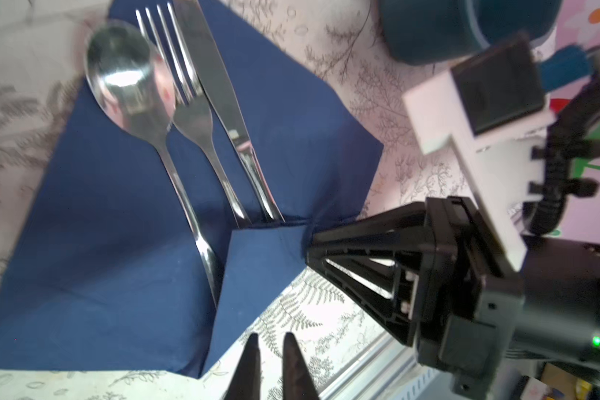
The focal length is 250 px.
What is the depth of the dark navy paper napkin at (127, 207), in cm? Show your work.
Physical size ≈ 14.7 cm
Opposite edges: (59, 141), (249, 324)
Apparent size = √((249 - 59)² + (324 - 141)²) = 264 px
Depth = focal length · physical size / apparent size = 250 · 14.7 / 264 = 13.9 cm
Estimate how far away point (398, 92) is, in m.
0.22
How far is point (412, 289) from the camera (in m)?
0.14
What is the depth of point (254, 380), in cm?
6.9
